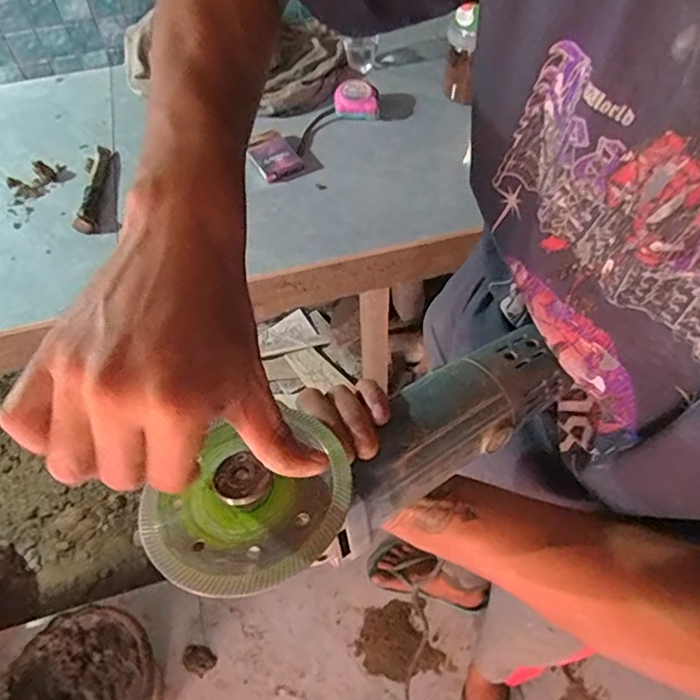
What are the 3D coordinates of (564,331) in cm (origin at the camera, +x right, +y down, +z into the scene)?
(12.1, -1.0, 31.4)

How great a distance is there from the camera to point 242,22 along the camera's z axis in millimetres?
318

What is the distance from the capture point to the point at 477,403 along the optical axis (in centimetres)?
34.0

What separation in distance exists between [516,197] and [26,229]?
68.8cm

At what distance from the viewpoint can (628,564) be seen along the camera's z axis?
30.2 centimetres

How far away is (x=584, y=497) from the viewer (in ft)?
1.257

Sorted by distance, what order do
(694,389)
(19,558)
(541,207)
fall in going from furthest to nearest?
(19,558) > (541,207) > (694,389)

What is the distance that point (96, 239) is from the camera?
739mm

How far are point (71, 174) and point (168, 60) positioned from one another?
2.053 feet

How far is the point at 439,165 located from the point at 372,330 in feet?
1.734

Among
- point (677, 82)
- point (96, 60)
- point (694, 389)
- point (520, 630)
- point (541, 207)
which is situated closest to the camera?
point (677, 82)

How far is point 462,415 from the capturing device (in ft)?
1.098

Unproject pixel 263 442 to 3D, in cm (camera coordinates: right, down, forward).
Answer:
(-4.0, 4.3, 25.7)

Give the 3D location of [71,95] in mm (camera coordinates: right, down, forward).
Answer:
(-489, -448, 978)

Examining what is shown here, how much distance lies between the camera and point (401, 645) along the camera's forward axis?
1168 millimetres

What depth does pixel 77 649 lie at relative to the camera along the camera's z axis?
102.5cm

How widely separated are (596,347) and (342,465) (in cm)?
15.1

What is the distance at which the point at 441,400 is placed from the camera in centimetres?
34.1

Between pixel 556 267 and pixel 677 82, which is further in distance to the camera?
pixel 556 267

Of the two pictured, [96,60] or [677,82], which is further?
[96,60]

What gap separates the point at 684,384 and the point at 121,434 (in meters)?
0.253

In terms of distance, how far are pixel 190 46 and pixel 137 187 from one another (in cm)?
9.7
